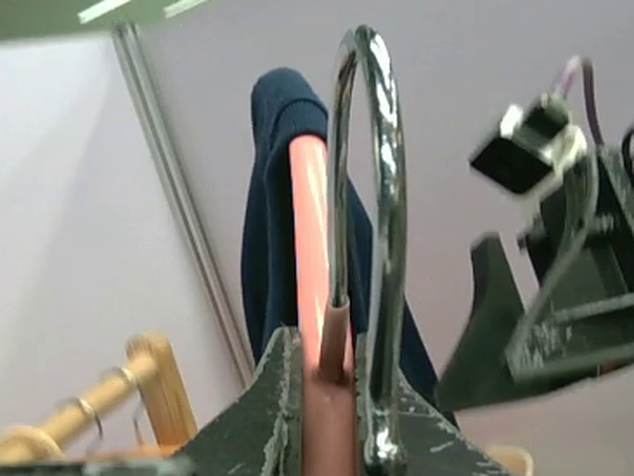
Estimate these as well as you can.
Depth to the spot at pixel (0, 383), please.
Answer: 81 cm
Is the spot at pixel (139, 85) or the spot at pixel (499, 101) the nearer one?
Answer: The spot at pixel (499, 101)
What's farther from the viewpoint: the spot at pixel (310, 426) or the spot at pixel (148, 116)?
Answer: The spot at pixel (148, 116)
